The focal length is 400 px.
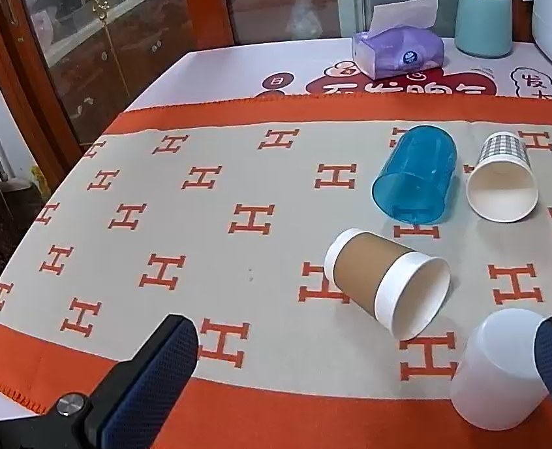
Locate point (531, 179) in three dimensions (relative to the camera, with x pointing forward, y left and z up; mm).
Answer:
(314, -233, 41)

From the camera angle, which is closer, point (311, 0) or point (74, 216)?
point (74, 216)

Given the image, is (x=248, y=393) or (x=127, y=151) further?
(x=127, y=151)

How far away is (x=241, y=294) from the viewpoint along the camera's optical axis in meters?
0.368

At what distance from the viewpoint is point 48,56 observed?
121.1 cm

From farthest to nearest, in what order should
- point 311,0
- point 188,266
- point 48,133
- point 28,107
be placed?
point 48,133 → point 28,107 → point 311,0 → point 188,266

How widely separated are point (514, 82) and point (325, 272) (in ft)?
1.582

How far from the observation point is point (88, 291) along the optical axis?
410mm

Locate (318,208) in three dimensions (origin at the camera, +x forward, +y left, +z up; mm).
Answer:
(424, -44, 17)

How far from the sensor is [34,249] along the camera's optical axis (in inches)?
19.00

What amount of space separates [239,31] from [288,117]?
0.413 m

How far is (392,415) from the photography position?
259 millimetres

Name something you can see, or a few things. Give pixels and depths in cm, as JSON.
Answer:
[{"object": "brown paper cup", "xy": [386, 282], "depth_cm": 26.8}, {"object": "teal canister", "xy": [485, 17], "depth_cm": 56.0}, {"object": "white plastic cup", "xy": [500, 377], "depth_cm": 18.4}, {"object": "purple tissue box", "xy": [397, 51], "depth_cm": 57.8}, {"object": "patterned cloth", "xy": [233, 259], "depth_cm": 39.9}, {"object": "checked paper cup", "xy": [500, 178], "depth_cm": 33.4}]

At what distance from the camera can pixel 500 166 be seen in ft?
1.069

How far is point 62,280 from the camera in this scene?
0.431 m

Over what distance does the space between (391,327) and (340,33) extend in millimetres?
731

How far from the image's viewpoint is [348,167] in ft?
1.513

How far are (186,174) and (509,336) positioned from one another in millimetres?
430
